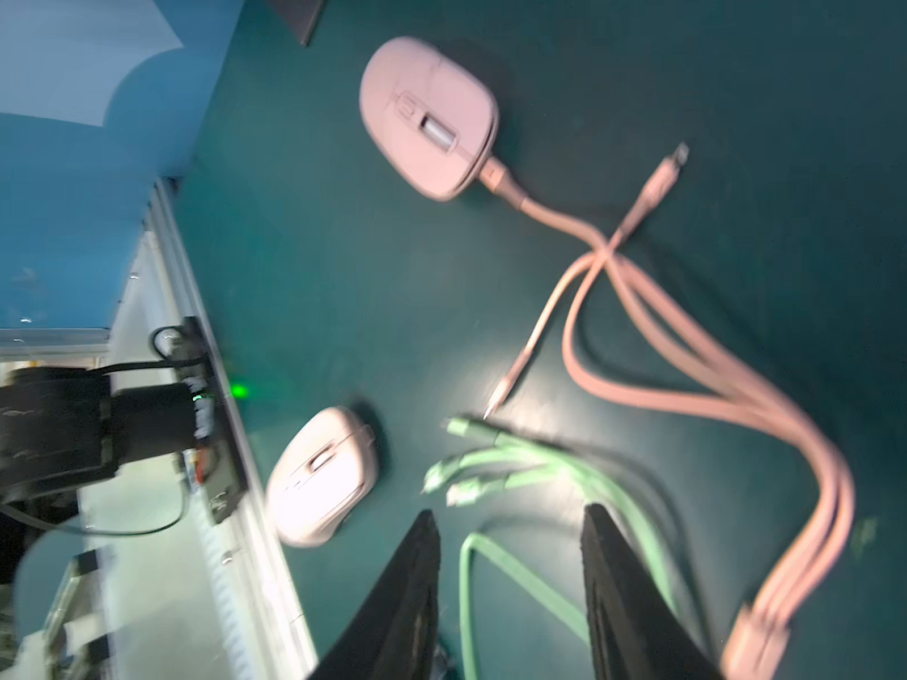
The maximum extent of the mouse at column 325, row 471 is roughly 0.09 metres.
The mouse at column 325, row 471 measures 0.06 metres across.
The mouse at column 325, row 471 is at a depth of 0.24 metres.
